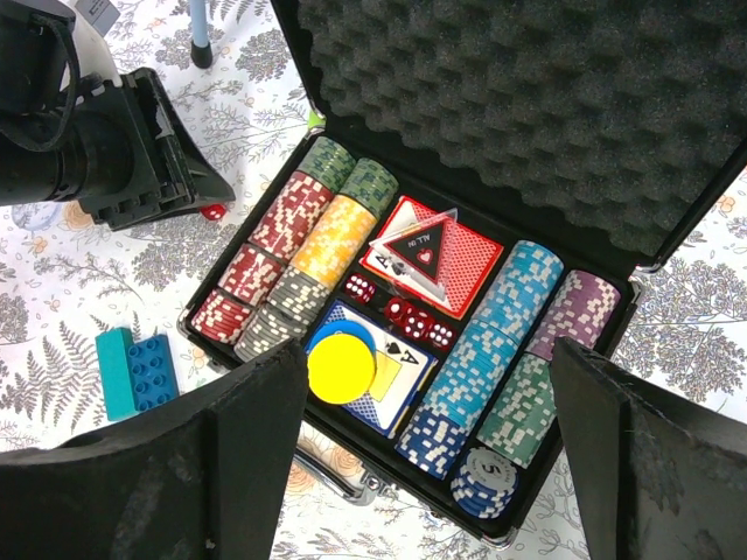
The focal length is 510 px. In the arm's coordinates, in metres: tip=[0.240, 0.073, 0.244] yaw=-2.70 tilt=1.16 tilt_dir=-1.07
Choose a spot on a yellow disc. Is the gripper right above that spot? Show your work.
Yellow disc: at (341, 361)
Spot straight below the gripper: (475, 395)
Error right in the picture ≈ -0.095 m
Error up in the picture ≈ 0.026 m
Picture right, in the arm's axes = (cos(yaw), sin(yaw)) = (cos(-2.70), sin(-2.70)) = (-0.904, -0.427)
Picture up, in the arm's axes = (-sin(yaw), cos(yaw)) = (0.427, -0.904)
Move = error right × picture right + error up × picture up = -0.095 × (-0.904, -0.427) + 0.026 × (0.427, -0.904) = (0.097, 0.017) m
Target = tip + move = (0.240, 0.073) + (0.097, 0.017) = (0.337, 0.090) m
Distance to move = √(0.097² + 0.017²) = 0.098 m
Lined up (within 0.02 m)? 0.098 ≥ 0.02, so no
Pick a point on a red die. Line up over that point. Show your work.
Red die: at (358, 286)
Spot straight below the gripper: (475, 395)
Error right in the picture ≈ -0.088 m
Error up in the picture ≈ 0.086 m
Picture right, in the arm's axes = (cos(yaw), sin(yaw)) = (cos(-2.70), sin(-2.70)) = (-0.904, -0.427)
Picture up, in the arm's axes = (-sin(yaw), cos(yaw)) = (0.427, -0.904)
Move = error right × picture right + error up × picture up = -0.088 × (-0.904, -0.427) + 0.086 × (0.427, -0.904) = (0.116, -0.040) m
Target = tip + move = (0.240, 0.073) + (0.116, -0.040) = (0.356, 0.033) m
Distance to move = √(0.116² + (-0.040)²) = 0.123 m
Lined up to begin with (within 0.02 m)? 0.123 ≥ 0.02, so no
